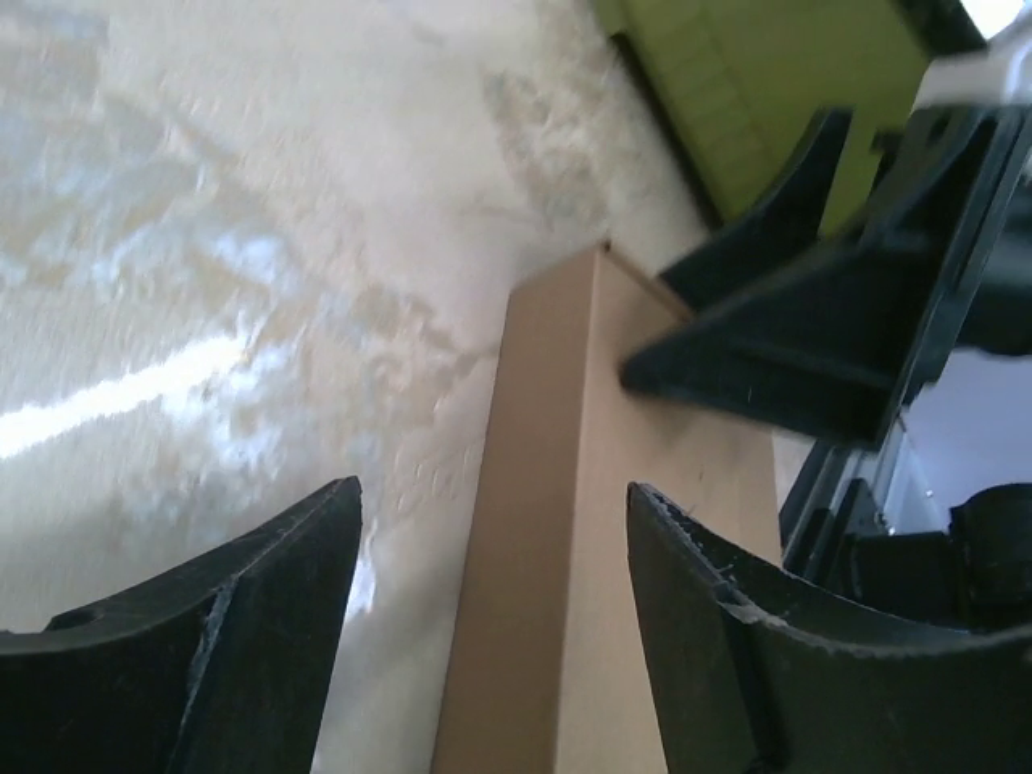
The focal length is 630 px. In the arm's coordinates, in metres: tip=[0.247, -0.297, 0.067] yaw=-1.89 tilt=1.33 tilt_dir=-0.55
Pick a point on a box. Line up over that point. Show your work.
Box: at (545, 692)
Where the gripper would land: (361, 529)
Offset right in the image ≈ 0.035 m
Offset up in the image ≈ -0.044 m
Image right, in the arm's axes = (cos(yaw), sin(yaw)) = (cos(-1.89), sin(-1.89)) = (-0.314, -0.949)
Image up, in the arm's axes = (-sin(yaw), cos(yaw)) = (0.949, -0.314)
Move = offset right · image right + offset up · image up = 0.035 · (-0.314, -0.949) + (-0.044) · (0.949, -0.314) = (-0.053, -0.019) m
Goal = tip + move = (0.247, -0.297) + (-0.053, -0.019) = (0.194, -0.316) m
Length of the move = √((-0.053)² + (-0.019)²) = 0.056 m
Lined up to begin with (within 0.02 m)? 0.056 ≥ 0.02, so no
